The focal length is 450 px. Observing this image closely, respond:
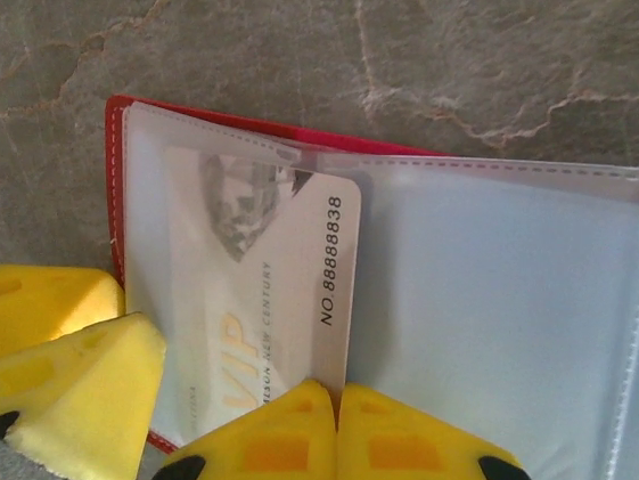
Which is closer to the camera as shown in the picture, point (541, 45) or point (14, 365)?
point (541, 45)

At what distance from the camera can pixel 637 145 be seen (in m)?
0.069

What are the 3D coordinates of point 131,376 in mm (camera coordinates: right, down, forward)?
(-44, 32, 106)

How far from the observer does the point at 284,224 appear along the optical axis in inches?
3.58

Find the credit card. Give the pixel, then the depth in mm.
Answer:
[262, 301], 98 mm

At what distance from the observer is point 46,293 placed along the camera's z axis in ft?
0.407

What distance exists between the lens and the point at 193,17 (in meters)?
0.109

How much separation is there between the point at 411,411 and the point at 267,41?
0.083m

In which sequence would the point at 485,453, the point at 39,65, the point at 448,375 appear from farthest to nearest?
the point at 39,65, the point at 448,375, the point at 485,453

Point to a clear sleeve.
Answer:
(484, 291)

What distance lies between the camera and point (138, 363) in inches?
4.30

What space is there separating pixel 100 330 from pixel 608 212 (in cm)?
10.8

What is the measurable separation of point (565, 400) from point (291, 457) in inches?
1.85

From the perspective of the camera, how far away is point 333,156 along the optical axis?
0.290 ft

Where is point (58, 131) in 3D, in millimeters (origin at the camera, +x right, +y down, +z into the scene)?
(-82, -34, 143)

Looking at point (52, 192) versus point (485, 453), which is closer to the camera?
point (485, 453)

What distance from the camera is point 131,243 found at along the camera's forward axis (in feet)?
0.405

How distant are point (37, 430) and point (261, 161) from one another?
0.065 meters

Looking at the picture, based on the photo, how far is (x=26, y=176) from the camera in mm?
157
